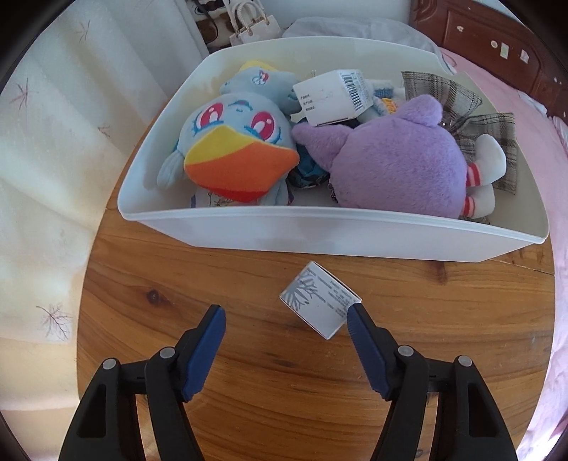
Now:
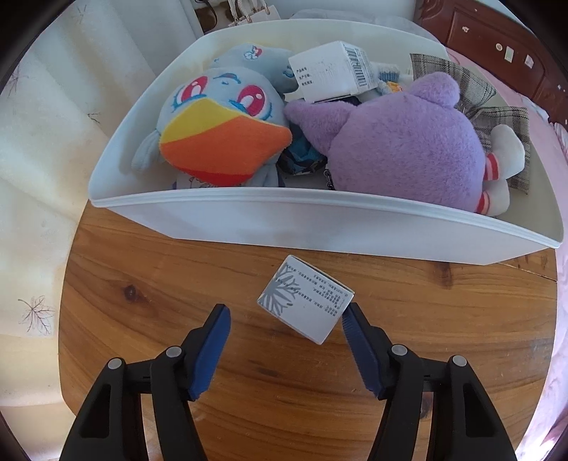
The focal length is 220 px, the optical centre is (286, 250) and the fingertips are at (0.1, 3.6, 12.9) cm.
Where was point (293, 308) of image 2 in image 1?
[309, 305]
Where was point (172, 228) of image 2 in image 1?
[195, 238]
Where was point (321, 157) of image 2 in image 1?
[325, 173]
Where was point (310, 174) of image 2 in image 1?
[316, 187]
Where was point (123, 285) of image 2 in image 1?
[145, 290]
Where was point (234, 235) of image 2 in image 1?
[252, 243]
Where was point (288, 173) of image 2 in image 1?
[297, 186]
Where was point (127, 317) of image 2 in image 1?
[151, 320]
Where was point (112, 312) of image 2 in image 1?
[135, 315]
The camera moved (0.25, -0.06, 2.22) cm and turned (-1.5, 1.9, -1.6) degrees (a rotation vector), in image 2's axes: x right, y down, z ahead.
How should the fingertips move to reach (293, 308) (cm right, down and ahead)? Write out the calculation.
In image 1: (309, 305)
Lens distortion: too large to triangulate
Depth by eye: about 10.6 cm
Right of the camera = (x - centre x) * depth / focal length = (293 - 286) * 10.6 / 220 = 0.3 cm
Down from the camera = (y - centre y) * depth / focal length = (308 - 250) * 10.6 / 220 = 2.8 cm
Offset = (right, down, depth) - fingertips = (0.3, 2.8, 10.6) - (0.1, 3.6, 12.9) = (0.2, -0.8, -2.3) cm
Between the fingers? maybe
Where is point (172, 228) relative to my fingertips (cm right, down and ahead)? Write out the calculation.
In image 1: (195, 238)
Lens distortion: too large to triangulate
Depth by eye: about 13.6 cm
Right of the camera: about -7.9 cm
Down from the camera: about -1.6 cm
Offset = (right, down, depth) - fingertips = (-7.9, -1.6, 13.6) - (0.1, 3.6, 12.9) = (-8.0, -5.2, 0.7) cm
Between the fingers? no
